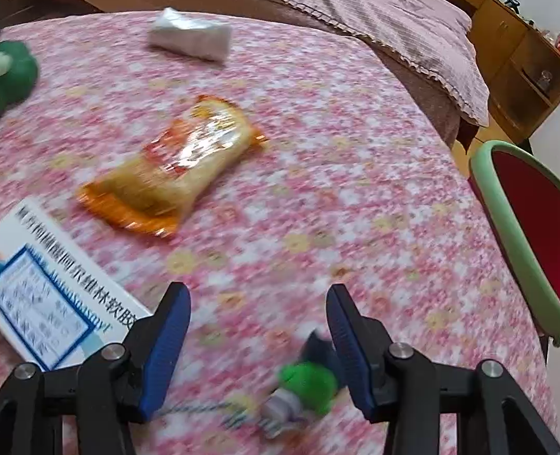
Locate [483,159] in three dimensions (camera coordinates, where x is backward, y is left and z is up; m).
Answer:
(-0.261, -0.200, 0.062)

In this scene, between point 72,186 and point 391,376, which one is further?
point 72,186

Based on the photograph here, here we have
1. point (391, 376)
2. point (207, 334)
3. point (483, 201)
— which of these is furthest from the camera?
point (483, 201)

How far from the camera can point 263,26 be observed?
29.0cm

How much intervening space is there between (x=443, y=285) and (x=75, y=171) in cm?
22.6

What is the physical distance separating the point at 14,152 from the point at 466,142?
0.92 metres

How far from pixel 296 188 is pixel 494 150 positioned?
283mm

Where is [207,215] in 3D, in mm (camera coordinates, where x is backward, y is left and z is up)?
(-157, 36, 6)

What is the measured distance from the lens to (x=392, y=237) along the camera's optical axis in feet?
0.62

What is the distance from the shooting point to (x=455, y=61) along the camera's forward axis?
62.1cm

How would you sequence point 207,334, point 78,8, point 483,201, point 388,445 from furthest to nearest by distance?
point 78,8
point 483,201
point 207,334
point 388,445

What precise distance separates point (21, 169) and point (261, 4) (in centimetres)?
76.3

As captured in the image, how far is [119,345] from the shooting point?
0.07 meters

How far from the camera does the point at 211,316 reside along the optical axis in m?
0.13

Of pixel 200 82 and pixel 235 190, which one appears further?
pixel 200 82

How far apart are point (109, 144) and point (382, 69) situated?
29.3 centimetres

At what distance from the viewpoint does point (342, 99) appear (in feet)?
0.83

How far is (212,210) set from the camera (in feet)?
0.52

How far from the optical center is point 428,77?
621 millimetres

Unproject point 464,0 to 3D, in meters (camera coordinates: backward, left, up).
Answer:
(-1.903, -1.658, 1.929)

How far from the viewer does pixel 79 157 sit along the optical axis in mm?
148

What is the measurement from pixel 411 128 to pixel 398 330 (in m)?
0.19

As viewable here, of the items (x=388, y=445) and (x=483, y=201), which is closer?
(x=388, y=445)
